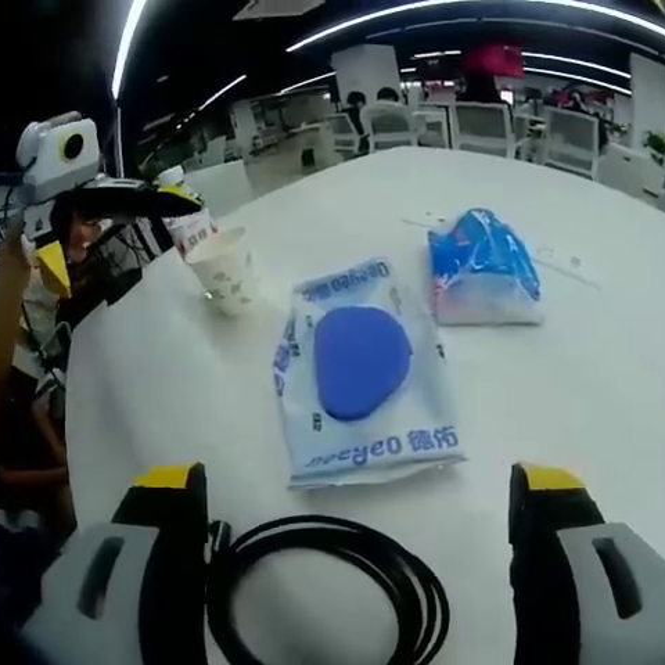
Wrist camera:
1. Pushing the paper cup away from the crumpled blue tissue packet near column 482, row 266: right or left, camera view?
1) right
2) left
2)
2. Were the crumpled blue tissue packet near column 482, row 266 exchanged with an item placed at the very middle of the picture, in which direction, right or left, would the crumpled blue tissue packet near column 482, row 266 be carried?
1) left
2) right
1)
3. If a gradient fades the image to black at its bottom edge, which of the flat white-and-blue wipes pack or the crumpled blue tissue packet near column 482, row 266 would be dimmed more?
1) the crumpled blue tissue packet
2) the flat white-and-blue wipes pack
2)
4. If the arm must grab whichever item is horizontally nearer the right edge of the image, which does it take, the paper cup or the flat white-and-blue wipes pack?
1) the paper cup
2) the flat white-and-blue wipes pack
2)
